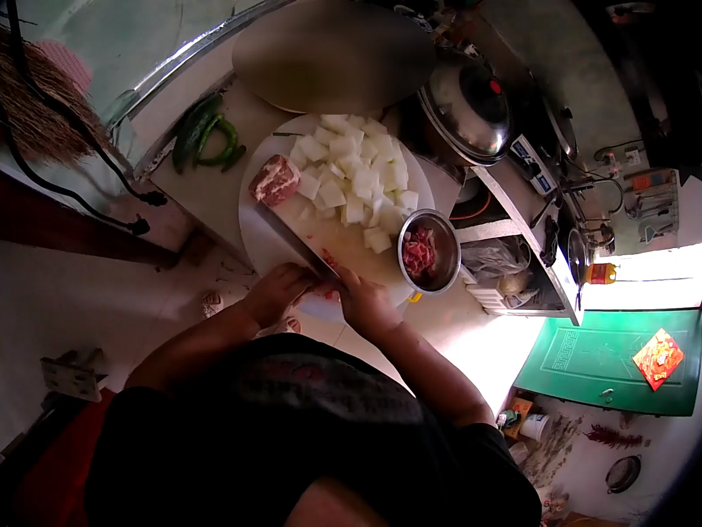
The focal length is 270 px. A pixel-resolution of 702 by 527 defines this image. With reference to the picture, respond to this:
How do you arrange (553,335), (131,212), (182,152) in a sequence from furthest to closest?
(553,335) > (131,212) > (182,152)

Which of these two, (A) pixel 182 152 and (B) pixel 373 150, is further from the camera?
(B) pixel 373 150

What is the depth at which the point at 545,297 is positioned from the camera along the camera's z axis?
134.5 cm

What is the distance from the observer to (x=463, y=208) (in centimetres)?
114.9

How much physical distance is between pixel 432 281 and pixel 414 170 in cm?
24.4

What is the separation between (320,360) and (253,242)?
0.733 ft

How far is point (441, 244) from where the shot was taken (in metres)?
0.567

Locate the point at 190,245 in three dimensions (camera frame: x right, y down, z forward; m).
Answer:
(-0.683, -0.071, 1.002)

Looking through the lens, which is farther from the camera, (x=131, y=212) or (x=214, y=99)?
(x=131, y=212)

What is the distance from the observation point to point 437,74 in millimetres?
497

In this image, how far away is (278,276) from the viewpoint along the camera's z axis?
0.378 meters

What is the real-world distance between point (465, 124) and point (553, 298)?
4.462 feet

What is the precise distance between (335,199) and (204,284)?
877mm

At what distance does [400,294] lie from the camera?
0.543m

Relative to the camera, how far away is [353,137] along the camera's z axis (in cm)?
46.0

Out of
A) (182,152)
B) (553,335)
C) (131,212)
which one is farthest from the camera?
(553,335)

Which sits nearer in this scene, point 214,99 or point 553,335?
point 214,99

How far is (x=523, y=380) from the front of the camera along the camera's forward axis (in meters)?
1.827

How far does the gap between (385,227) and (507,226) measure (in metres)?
0.767

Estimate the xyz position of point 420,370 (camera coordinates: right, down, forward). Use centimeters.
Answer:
(9.2, 13.9, 32.5)

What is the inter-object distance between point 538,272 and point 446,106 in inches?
50.86

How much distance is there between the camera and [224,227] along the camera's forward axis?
1.404ft

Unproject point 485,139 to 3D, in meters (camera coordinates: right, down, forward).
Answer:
(0.354, -0.315, 0.582)
